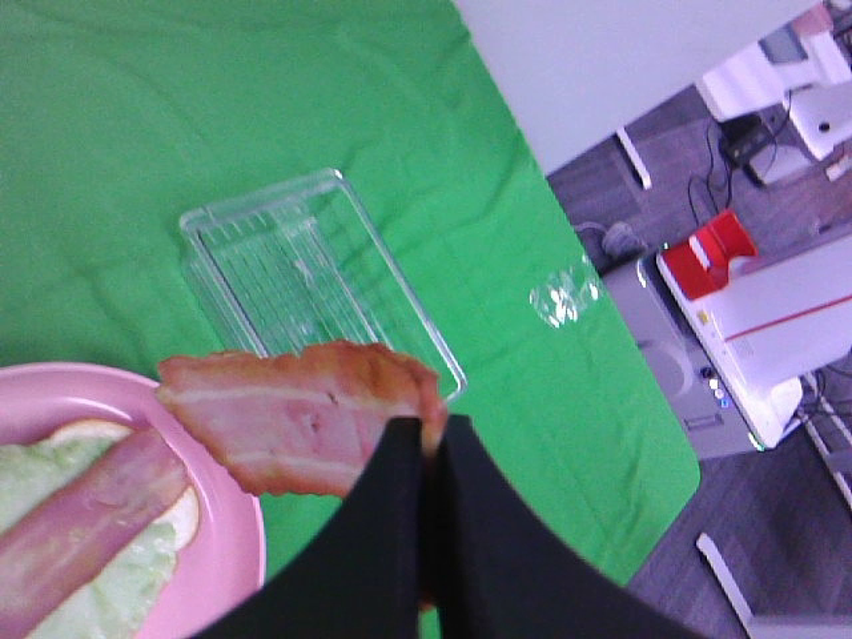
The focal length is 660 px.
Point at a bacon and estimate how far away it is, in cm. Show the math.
Pixel: (63, 542)
Edge pixels: (48, 497), (104, 565)
Span in pixels = √((104 − 48)² + (565 − 497)²) = 88 px
Physical span ≈ 4.2 cm
Depth = focal length × physical span ÷ span in pixels = 660 × 4.2 ÷ 88 = 31.5 cm
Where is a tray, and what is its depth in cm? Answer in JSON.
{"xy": [290, 269], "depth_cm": 48.4}
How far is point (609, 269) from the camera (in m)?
2.060
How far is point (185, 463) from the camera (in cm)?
36.3
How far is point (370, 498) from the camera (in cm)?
8.8
